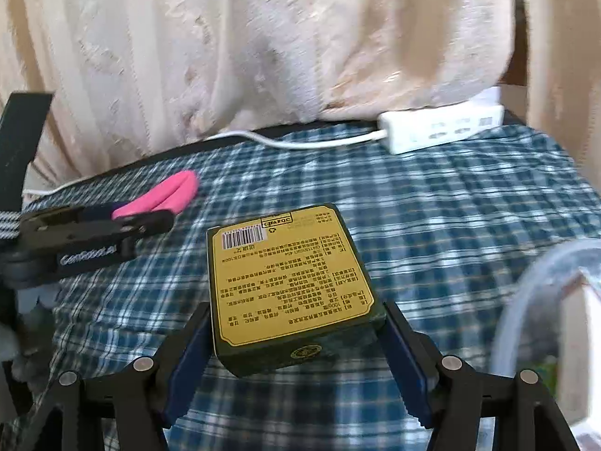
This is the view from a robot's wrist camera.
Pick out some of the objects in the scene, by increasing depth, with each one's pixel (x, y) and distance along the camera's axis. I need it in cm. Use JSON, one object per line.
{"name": "pink object", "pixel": [173, 194], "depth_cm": 21.5}
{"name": "white power strip", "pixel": [406, 131], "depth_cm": 29.2}

